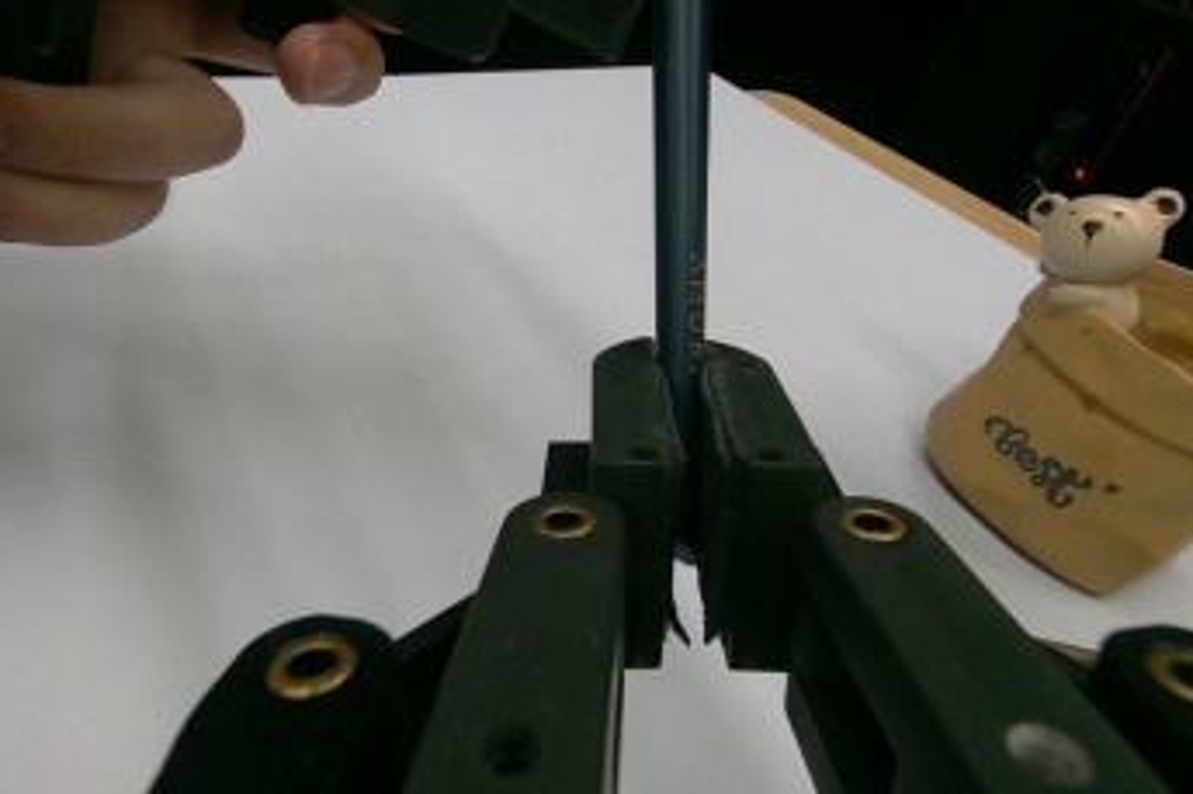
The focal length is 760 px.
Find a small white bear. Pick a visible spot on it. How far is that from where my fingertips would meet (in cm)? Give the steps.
Where the fingertips would meet: at (668, 422), depth ~ 11.2 cm
Small white bear: at (1104, 230), depth ~ 19.2 cm
Forward = object depth - fingertip depth = 19.2 - 11.2 = 8.0 cm
Right of the fingertips ~ 11.8 cm
Down from the fingertips ~ -4.4 cm
Total distance = sqrt(forward**2 + right**2 + down**2) = sqrt(8.0**2 + 11.8**2 + (-4.4)**2) = 14.9 cm
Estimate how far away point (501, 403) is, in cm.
24.9
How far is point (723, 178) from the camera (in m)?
0.427
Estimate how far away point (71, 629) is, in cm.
16.7
